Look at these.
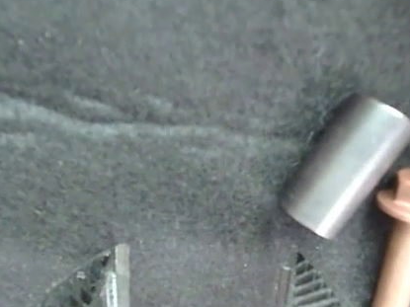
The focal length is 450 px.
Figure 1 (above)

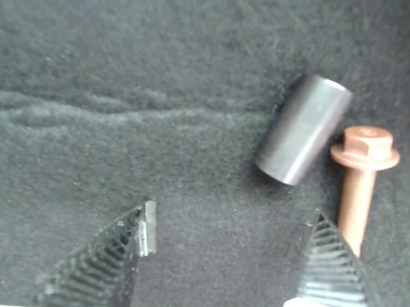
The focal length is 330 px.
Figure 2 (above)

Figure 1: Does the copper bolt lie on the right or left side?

right

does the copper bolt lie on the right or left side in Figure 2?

right

